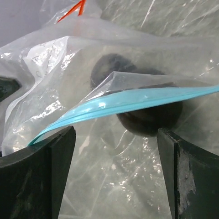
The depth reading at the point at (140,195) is 18.0 cm.
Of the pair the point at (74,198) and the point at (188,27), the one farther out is the point at (74,198).
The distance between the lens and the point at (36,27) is 68.1 cm.
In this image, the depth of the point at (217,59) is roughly 16.4 cm.
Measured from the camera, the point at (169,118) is 16.8 cm away.
